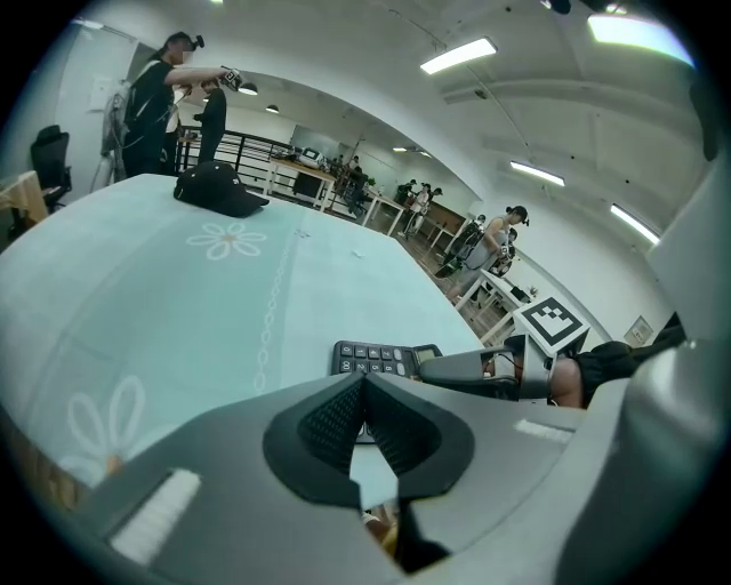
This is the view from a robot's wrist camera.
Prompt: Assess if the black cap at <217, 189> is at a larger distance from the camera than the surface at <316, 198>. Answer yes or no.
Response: No

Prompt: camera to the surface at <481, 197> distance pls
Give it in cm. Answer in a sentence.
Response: In this image, the depth of the surface at <481, 197> is roughly 400 centimeters.

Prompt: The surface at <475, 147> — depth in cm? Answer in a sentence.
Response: Measured from the camera, the surface at <475, 147> is 310 centimeters away.

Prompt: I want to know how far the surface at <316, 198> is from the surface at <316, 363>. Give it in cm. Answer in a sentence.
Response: From the surface at <316, 198> to the surface at <316, 363> it is 371 centimeters.

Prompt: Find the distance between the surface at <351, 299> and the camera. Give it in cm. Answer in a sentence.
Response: Measured from the camera, the surface at <351, 299> is 31 centimeters away.

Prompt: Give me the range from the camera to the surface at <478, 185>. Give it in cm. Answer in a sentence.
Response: The distance from the camera to the surface at <478, 185> comes out to 377 centimeters.

